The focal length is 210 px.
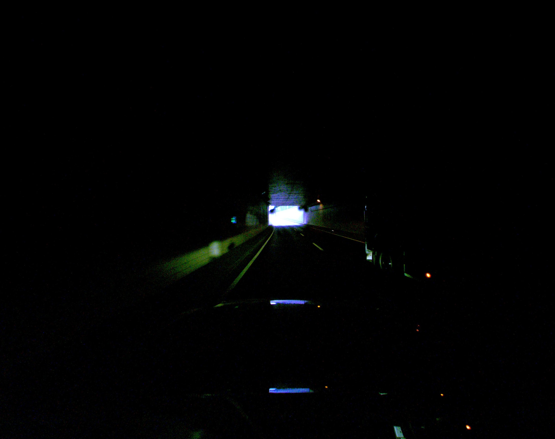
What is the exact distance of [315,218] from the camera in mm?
38342

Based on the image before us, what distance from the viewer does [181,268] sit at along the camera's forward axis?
498 cm

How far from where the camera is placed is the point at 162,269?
415 cm

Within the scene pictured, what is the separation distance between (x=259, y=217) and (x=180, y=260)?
17.1 m

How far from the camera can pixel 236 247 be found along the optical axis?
10.7 metres

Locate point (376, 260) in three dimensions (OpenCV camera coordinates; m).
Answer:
(2.38, 1.03, 5.18)

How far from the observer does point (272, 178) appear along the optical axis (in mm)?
15987

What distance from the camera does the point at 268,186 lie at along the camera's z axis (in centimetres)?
1988

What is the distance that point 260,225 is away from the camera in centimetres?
2266

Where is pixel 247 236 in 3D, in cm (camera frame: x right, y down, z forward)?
(-230, 124, 1423)

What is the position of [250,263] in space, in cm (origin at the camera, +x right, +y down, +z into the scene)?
(-108, 158, 726)

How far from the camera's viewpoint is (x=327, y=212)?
2935 cm

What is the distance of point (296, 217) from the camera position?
224 ft

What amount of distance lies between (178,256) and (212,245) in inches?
91.2
